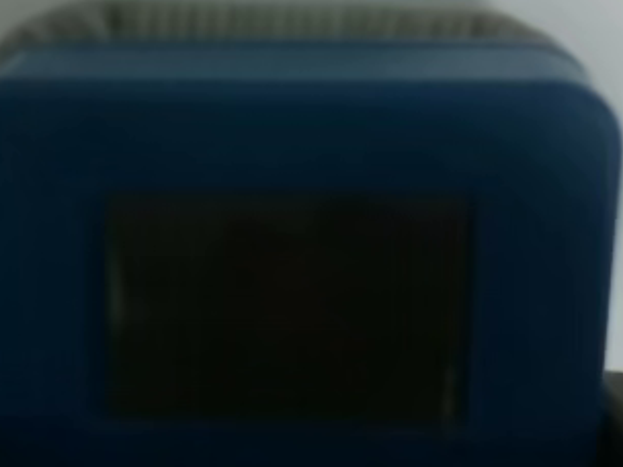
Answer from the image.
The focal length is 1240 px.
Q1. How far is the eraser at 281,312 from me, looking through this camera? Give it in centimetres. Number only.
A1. 10.1

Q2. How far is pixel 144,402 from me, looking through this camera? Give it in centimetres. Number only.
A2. 10.2

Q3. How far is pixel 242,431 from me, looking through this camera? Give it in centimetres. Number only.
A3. 10.3

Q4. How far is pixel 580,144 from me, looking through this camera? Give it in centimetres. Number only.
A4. 9.8

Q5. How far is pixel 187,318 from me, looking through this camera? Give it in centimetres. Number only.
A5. 10.1

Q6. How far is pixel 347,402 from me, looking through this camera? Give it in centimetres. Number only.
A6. 10.3

